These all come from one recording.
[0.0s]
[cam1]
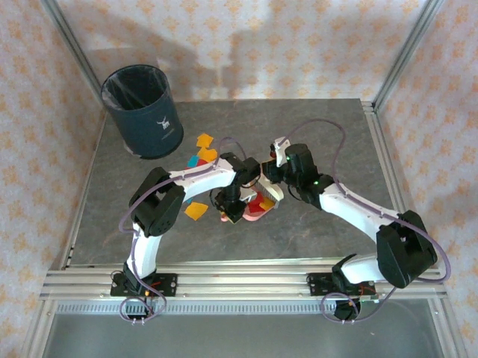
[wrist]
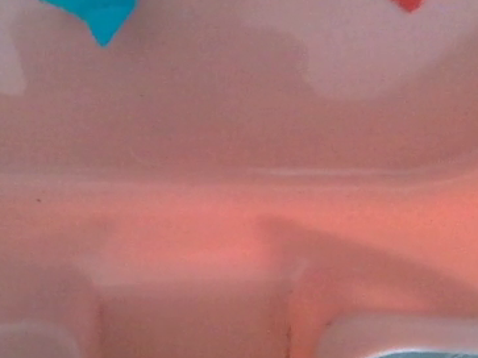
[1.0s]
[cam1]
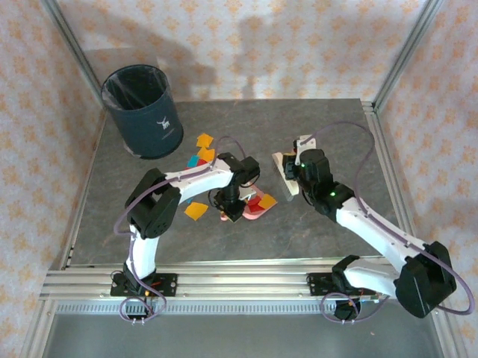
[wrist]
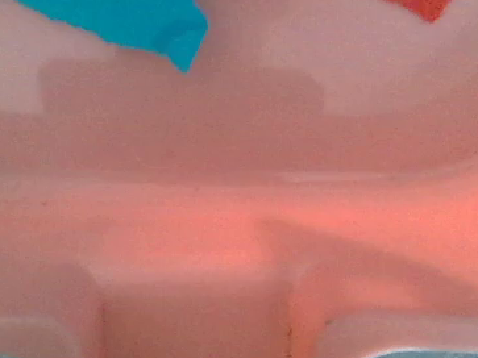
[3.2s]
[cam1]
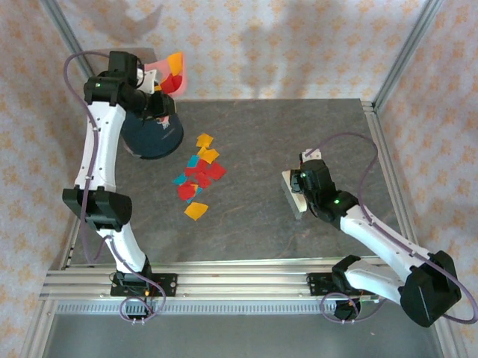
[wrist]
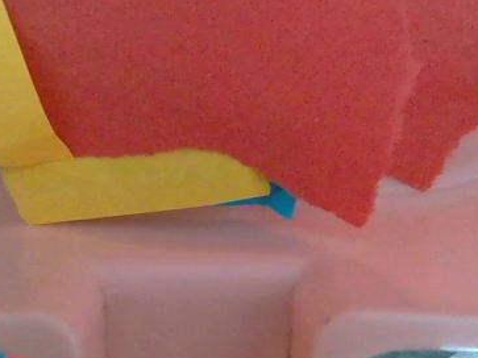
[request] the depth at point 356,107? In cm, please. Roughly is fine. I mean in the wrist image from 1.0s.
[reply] 8cm
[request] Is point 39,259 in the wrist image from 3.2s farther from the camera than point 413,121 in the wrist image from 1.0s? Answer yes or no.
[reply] no
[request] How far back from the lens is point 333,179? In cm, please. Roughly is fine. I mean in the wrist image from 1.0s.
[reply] 8cm
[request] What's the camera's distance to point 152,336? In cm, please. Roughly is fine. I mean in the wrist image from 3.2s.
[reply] 6cm
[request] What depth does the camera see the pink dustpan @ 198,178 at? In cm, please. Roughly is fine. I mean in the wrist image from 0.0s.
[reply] 8cm
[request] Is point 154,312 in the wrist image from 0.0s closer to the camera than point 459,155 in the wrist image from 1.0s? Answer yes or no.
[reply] yes
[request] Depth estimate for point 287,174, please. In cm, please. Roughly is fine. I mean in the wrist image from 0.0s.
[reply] 8cm
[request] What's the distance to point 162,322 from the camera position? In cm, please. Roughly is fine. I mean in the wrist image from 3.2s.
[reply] 6cm
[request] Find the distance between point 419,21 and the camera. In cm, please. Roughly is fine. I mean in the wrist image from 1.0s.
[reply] 8cm
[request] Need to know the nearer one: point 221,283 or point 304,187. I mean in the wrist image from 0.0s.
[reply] point 221,283
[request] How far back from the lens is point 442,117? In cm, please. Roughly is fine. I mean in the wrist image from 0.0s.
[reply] 8cm
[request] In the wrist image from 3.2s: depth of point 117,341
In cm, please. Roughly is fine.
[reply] 6cm
